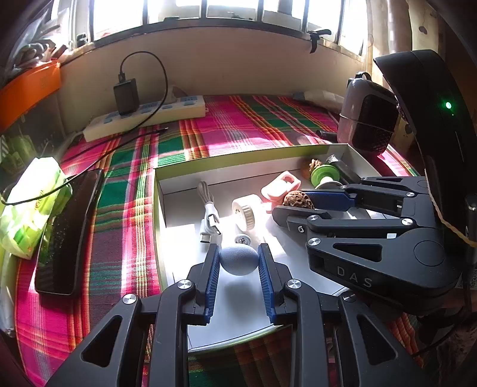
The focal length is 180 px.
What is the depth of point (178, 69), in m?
0.336
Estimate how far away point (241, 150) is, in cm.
23.9
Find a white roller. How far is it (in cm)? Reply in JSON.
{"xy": [245, 212], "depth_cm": 13.6}
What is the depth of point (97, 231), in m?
0.142
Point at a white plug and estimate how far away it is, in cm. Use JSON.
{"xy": [209, 221], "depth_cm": 14.1}
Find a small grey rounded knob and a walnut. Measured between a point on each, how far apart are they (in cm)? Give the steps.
Small grey rounded knob: pixel (238, 259), depth ≈ 10.7 cm
Walnut: pixel (297, 200), depth ≈ 14.9 cm
Difference across the image ≈ 6.2 cm
Depth difference = 14.9 - 10.7 = 4.2 cm
Total distance = √(difference across the image² + depth difference²) = √(6.2² + 4.2²) = 7.5 cm
